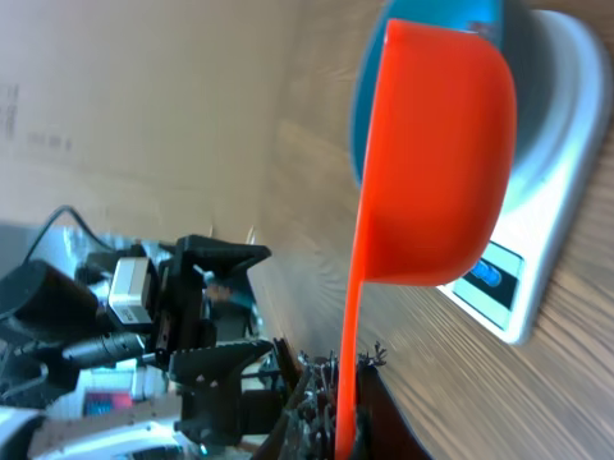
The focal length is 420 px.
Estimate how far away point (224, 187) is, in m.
1.06
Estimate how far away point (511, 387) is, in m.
0.29
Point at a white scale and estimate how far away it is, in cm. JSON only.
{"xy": [496, 293], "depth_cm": 29.3}
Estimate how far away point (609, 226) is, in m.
0.24
